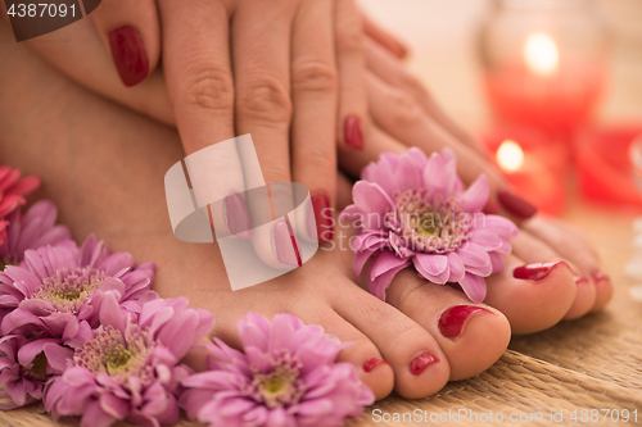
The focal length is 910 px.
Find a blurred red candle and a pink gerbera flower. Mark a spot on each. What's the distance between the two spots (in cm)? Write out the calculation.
Blurred red candle: pixel (545, 87), depth ~ 49.7 cm
Pink gerbera flower: pixel (425, 223), depth ~ 32.1 cm
Difference in the image plane ~ 11.2 cm
Depth difference = 49.7 - 32.1 = 17.6 cm
Distance = sqrt(difference in the image plane**2 + depth difference**2) = sqrt(11.2**2 + 17.6**2) = 20.9 cm
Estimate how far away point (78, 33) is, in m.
0.352
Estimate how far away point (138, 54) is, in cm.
33.9
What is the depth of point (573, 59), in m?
0.493
